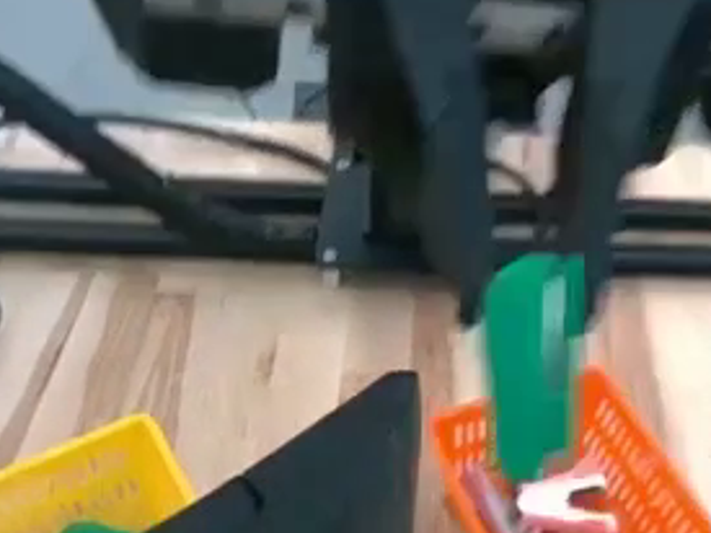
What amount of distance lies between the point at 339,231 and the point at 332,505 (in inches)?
21.62

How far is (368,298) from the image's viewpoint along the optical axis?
1.984 feet

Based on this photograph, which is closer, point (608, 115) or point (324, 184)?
point (608, 115)

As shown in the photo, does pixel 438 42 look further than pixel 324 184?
No

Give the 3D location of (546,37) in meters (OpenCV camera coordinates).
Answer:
(0.047, -0.056, 0.202)

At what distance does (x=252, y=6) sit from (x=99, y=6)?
0.034m

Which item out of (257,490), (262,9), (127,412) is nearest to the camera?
(257,490)

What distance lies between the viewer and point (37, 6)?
270.8 cm

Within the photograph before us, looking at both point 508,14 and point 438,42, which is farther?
point 508,14

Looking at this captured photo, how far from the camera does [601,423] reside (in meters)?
0.474

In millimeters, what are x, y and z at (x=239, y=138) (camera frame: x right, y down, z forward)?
(-94, -108, 736)

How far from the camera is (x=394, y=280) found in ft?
2.025

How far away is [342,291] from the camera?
0.612 meters

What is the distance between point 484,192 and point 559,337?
0.032 metres

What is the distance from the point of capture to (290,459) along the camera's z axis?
81mm

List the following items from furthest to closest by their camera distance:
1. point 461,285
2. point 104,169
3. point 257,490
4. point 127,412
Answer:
point 104,169
point 127,412
point 461,285
point 257,490

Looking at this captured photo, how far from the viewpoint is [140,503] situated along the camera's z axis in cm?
47.5

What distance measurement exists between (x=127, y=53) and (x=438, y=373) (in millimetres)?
374

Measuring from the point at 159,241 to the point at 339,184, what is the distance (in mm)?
137

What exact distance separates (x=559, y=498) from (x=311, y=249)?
263 mm

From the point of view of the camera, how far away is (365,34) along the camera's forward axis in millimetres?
185

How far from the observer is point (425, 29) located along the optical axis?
16.9cm

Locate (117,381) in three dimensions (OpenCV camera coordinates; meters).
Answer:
(-0.144, 0.071, 0.556)
